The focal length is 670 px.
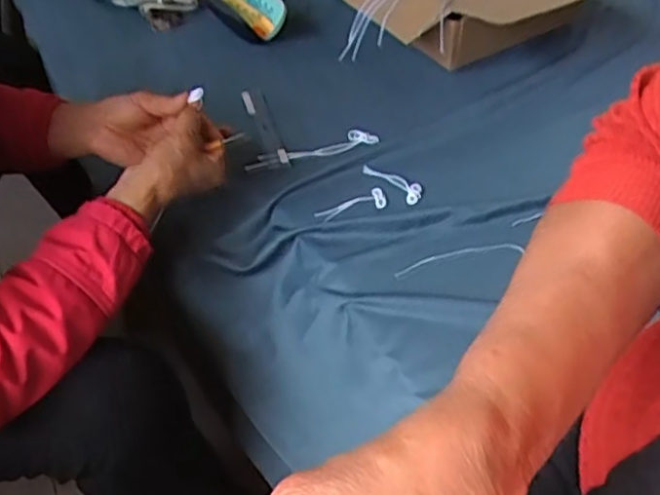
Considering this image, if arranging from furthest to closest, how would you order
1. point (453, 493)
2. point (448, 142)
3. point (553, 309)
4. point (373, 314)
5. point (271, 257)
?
point (448, 142) > point (271, 257) > point (373, 314) > point (553, 309) > point (453, 493)

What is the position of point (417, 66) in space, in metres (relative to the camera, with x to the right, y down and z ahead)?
(0.121, -0.249, 0.921)

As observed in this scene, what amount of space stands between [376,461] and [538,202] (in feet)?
2.042

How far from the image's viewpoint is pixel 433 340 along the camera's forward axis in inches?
26.45

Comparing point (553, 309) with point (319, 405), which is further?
point (319, 405)

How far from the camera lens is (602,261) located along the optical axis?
323 millimetres

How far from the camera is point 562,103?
0.962m

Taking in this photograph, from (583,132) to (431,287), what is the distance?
0.414 metres

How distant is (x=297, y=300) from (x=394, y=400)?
0.549 ft

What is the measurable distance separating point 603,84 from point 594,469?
2.562 feet

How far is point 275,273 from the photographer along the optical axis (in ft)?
2.522

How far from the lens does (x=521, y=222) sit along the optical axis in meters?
0.773

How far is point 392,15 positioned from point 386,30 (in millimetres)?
27

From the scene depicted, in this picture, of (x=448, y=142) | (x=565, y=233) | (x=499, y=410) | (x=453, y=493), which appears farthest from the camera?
(x=448, y=142)

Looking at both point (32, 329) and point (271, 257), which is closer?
point (32, 329)

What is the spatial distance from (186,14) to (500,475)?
0.877 meters

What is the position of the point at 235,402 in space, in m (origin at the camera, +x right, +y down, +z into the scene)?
(-0.112, 0.184, 0.792)

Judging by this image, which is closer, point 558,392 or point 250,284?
point 558,392

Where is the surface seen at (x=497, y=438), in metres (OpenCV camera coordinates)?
(0.063, 0.072, 0.253)

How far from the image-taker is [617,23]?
110.7 cm

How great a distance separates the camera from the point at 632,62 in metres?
1.064

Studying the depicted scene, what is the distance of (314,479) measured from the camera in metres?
0.251

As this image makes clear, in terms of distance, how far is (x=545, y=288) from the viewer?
1.046 feet
